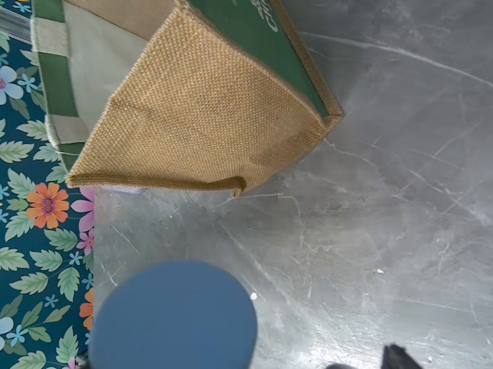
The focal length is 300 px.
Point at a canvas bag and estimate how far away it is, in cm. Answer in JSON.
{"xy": [190, 97], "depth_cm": 24.1}
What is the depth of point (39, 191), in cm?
70.6
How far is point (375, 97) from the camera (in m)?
0.329
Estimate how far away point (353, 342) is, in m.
0.330
